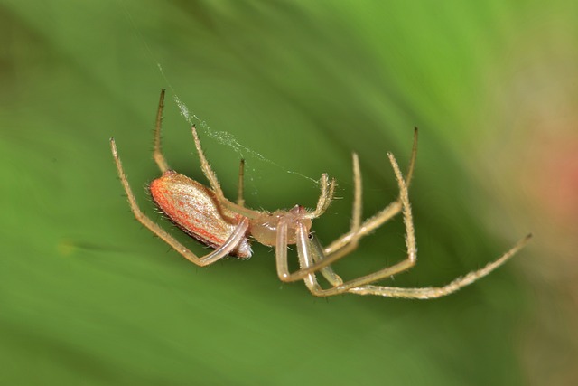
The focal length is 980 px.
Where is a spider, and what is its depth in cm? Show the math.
Pixel: (284, 227)
Edge pixels: (125, 191), (497, 267)
Apparent size = sqrt((497 - 125)^2 + (267 - 191)^2) = 380 px
Actual size ≈ 1.8 cm
Depth = focal length * actual size / apparent size = 980 * 1.8 / 380 = 4.6 cm
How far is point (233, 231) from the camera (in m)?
0.046
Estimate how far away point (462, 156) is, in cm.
4.4
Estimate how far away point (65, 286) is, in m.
0.043
